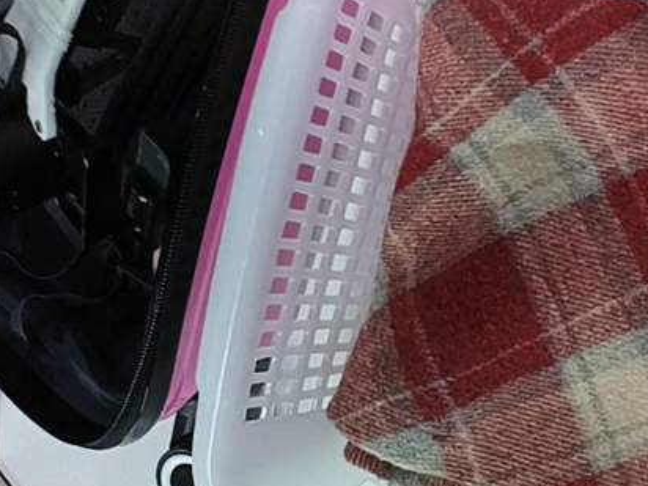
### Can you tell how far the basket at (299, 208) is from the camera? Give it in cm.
It's roughly 19.2 cm from the lens.

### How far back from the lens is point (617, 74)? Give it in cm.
14.9 cm from the camera.

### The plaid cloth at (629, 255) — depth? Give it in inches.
Somewhere near 6.4 in.

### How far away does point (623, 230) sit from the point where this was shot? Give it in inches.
I'd say 6.4 in.

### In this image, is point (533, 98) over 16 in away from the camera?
no

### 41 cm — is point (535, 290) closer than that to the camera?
yes

